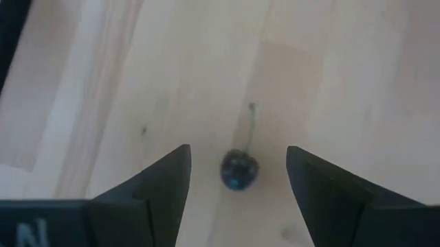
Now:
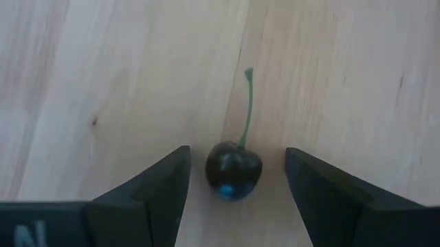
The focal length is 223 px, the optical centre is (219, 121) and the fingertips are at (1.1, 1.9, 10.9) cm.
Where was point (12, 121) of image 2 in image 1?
[89, 127]
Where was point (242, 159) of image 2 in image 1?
[245, 162]
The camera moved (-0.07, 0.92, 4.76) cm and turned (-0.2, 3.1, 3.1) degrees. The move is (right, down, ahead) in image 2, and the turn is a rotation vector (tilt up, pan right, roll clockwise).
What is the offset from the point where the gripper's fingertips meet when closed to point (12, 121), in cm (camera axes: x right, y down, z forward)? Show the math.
Match in image 1: (89, 127)
Lens distortion: small
With the camera's turn undone = (89, 127) rotated by (0.2, -3.1, -3.1) degrees = (73, 134)
Shift in x = 73 - 12 = 61 px
Pixels from centre = 73 - 219 = -146 px
Depth = (focal length * move right - pixels from centre * move ahead) / shift = (223 * (-0.07) - (-146) * 4.76) / 61 = (-15.61 - (-694.96)) / 61 = 679.35 / 61 = 11.1 cm
Right of the camera ~ -10.5 cm
Down from the camera ~ 0.0 cm
Offset = (right, down, depth) - fingertips = (-10.5, 0.0, 11.1) - (1.1, 1.9, 10.9) = (-11.6, -1.9, 0.2) cm
If I closed now, would that point be between the fingertips? no
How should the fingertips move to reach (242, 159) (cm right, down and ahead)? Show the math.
Match in image 1: (245, 162)
Lens distortion: small
With the camera's turn undone = (245, 162) rotated by (0.2, -3.1, -3.1) degrees = (235, 160)
Shift in x = 235 - 242 = -7 px, too small to triangulate
Depth by eye ~ 10.1 cm
Right of the camera = (x - centre x) * depth / focal length = (242 - 219) * 10.1 / 223 = 1.0 cm
Down from the camera = (y - centre y) * depth / focal length = (159 - 121) * 10.1 / 223 = 1.7 cm
Offset = (right, down, depth) - fingertips = (1.0, 1.7, 10.1) - (1.1, 1.9, 10.9) = (-0.1, -0.2, -0.8) cm
If I closed now, would that point be between the fingertips? yes
